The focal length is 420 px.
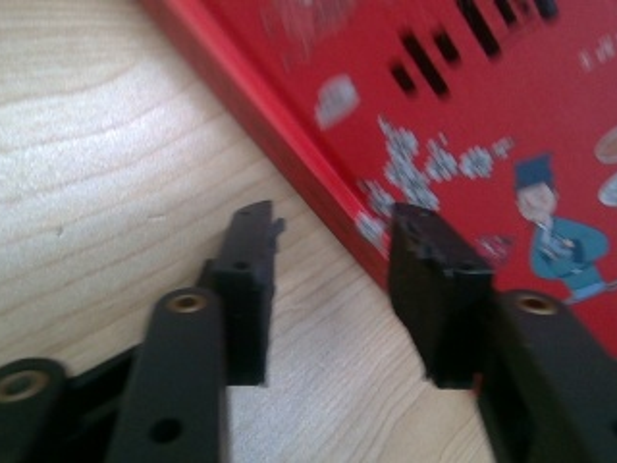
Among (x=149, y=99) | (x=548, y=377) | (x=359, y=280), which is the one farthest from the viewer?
(x=359, y=280)

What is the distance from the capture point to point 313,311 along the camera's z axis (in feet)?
0.39

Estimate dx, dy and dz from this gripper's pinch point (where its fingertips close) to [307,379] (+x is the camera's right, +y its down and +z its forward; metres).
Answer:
(-0.005, 0.038, 0.002)

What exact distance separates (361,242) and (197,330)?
0.07 meters

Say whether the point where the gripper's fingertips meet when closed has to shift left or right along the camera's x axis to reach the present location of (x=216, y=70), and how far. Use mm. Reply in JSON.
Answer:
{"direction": "left", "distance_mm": 28}

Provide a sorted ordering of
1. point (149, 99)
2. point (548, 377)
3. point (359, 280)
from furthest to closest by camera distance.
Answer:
point (359, 280) → point (149, 99) → point (548, 377)

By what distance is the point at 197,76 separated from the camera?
0.355ft

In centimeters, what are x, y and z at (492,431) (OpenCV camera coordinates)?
(3.0, 3.2, 6.8)

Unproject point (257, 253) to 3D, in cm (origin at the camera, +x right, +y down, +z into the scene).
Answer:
(-0.9, 0.4, 7.7)

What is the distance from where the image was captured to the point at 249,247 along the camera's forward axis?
7.9cm

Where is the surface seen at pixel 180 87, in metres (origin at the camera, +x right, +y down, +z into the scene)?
(-0.033, -0.037, 0.105)

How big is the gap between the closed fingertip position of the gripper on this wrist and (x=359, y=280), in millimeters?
26

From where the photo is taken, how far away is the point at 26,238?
0.261ft

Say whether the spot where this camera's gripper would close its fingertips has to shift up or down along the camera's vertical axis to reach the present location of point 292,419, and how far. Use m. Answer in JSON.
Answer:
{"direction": "down", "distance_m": 0.047}

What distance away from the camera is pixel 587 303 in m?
0.11

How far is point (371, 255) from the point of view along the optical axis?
0.13 meters

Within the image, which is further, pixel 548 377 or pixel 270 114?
pixel 270 114

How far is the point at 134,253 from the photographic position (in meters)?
0.09

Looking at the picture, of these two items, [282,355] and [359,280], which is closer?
[282,355]

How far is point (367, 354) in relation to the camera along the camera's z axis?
0.423 ft

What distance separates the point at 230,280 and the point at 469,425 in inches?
4.90

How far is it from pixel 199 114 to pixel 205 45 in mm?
17

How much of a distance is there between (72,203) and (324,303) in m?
0.07

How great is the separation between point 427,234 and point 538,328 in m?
0.03

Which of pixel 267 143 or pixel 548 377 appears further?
pixel 267 143

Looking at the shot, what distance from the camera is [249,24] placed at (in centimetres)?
10.7
